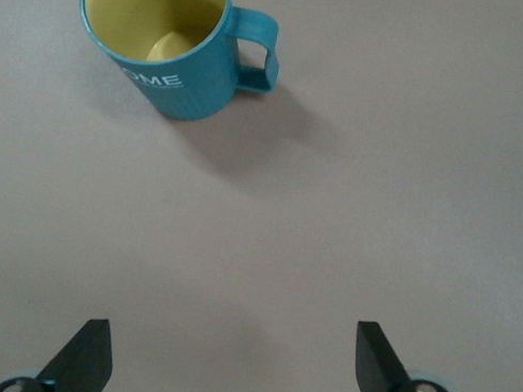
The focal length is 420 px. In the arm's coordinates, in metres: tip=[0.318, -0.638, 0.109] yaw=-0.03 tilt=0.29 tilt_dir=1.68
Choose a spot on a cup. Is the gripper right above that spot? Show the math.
Cup: at (157, 9)
Going straight down, the gripper lands at: (253, 315)
Error right in the image ~ -0.061 m
Error up in the image ~ 0.208 m
Image right, in the arm's axes = (cos(yaw), sin(yaw)) = (cos(-0.03), sin(-0.03)) = (1.000, -0.030)
Image up, in the arm's axes = (-sin(yaw), cos(yaw)) = (0.030, 1.000)
Move = error right * image right + error up * image up = -0.061 * (1.000, -0.030) + 0.208 * (0.030, 1.000) = (-0.055, 0.210) m
New position = tip + move = (0.318, -0.638) + (-0.055, 0.210) = (0.263, -0.428) m
Length of the move = sqrt((-0.055)**2 + 0.210**2) = 0.217 m
Lined up (within 0.02 m)? 0.217 >= 0.02, so no
